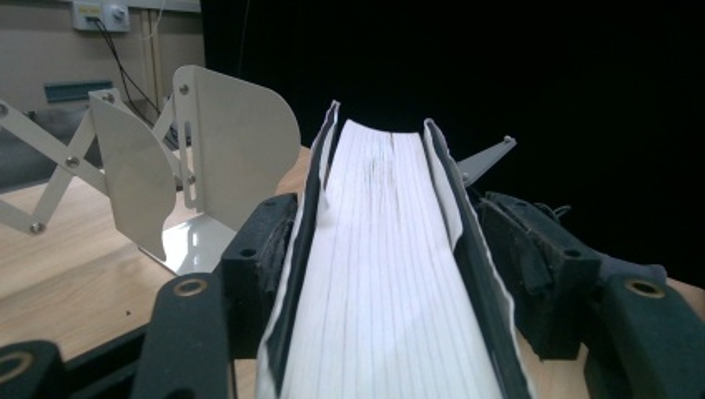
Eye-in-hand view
how far away is point (331, 80) from point (27, 310)
(in cm) Say it as you would aloud.
one hundred one centimetres

Based on this photo, what's the distance between point (70, 83) and point (147, 75)? (in cm) Say it as you would aloud.
twenty-eight centimetres

Which one is more in the foreground, point (122, 15) or point (27, 310)?
point (27, 310)

So how far away from us is point (331, 80) in this picture? (in cm) Say it as you would aloud.
one hundred sixteen centimetres

I need to know which of point (147, 75) and point (225, 182) is farther from the camera.
point (147, 75)

